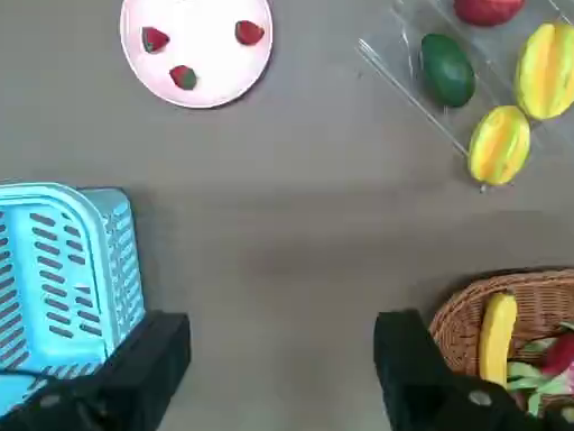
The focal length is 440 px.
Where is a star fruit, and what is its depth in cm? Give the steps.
Pixel: (498, 144)
Edges: (498, 107), (498, 185)
Span in the image = 185 - 107 = 78 px
Physical span ≈ 10.0 cm
Distance = focal length · physical span / span in the image = 440 · 10.0 / 78 = 56.4 cm
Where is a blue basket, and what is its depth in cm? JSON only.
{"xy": [30, 278], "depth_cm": 63.0}
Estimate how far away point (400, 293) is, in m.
0.661
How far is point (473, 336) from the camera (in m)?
0.663
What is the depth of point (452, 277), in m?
0.659
